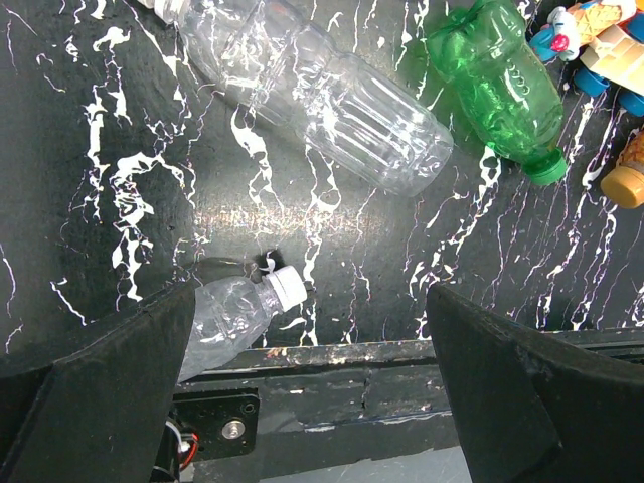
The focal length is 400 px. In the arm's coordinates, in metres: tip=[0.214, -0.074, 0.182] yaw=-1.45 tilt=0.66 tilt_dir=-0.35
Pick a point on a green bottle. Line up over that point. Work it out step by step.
Green bottle: at (481, 54)
Going straight down, the gripper lands at: (239, 207)
Offset right in the picture ≈ 0.155 m
Offset up in the picture ≈ 0.107 m
Picture right, in the arm's axes = (cos(yaw), sin(yaw)) = (cos(-1.45), sin(-1.45)) = (0.121, -0.993)
Picture up, in the arm's axes = (-sin(yaw), cos(yaw)) = (0.993, 0.121)
Move = offset right × picture right + offset up × picture up = 0.155 × (0.121, -0.993) + 0.107 × (0.993, 0.121) = (0.125, -0.141) m
New position = tip + move = (0.214, -0.074) + (0.125, -0.141) = (0.339, -0.215) m
Distance to move = √(0.125² + (-0.141)²) = 0.188 m
Lined up already (within 0.02 m)? 0.188 ≥ 0.02, so no
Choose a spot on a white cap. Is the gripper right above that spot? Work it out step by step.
White cap: at (287, 282)
Going straight down, the gripper lands at: (239, 207)
Offset right in the picture ≈ 0.028 m
Offset up in the picture ≈ -0.051 m
Picture right, in the arm's axes = (cos(yaw), sin(yaw)) = (cos(-1.45), sin(-1.45)) = (0.121, -0.993)
Picture up, in the arm's axes = (-sin(yaw), cos(yaw)) = (0.993, 0.121)
Move = offset right × picture right + offset up × picture up = 0.028 × (0.121, -0.993) + (-0.051) × (0.993, 0.121) = (-0.047, -0.034) m
New position = tip + move = (0.214, -0.074) + (-0.047, -0.034) = (0.167, -0.108) m
Distance to move = √((-0.047)² + (-0.034)²) = 0.058 m
Lined up (within 0.02 m)? 0.058 ≥ 0.02, so no
